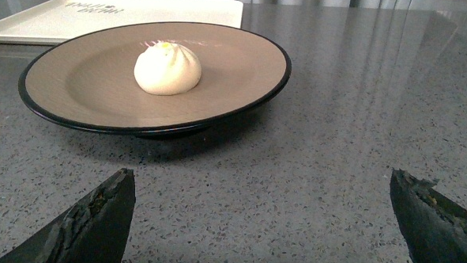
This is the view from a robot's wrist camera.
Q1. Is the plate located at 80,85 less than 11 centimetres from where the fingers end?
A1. No.

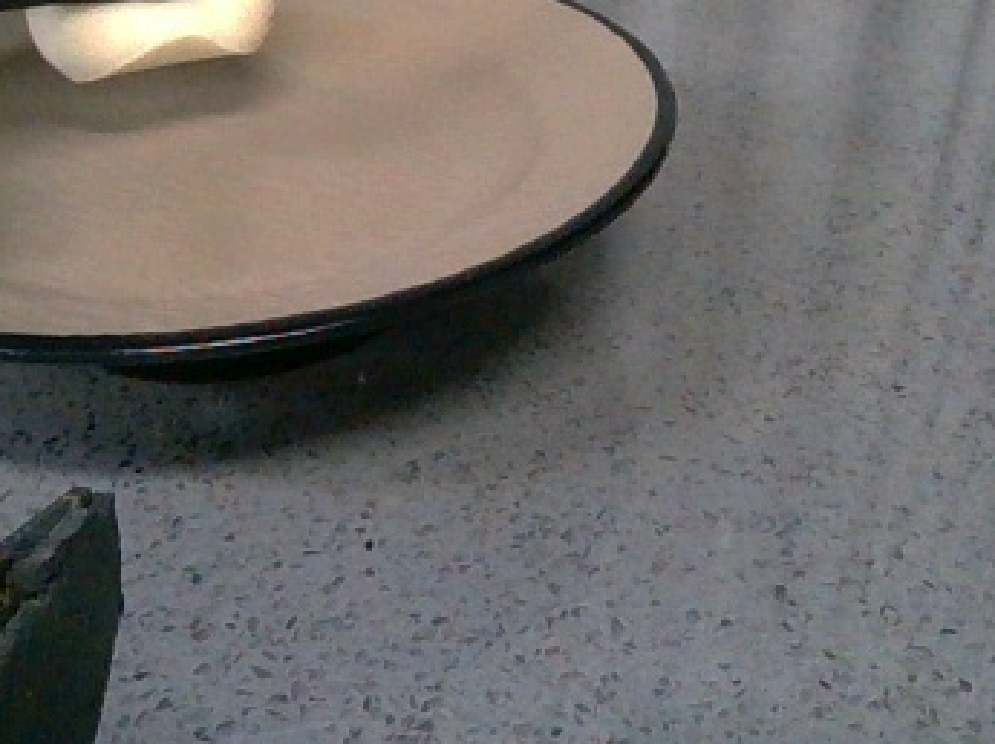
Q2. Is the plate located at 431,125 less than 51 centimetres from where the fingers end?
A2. Yes.

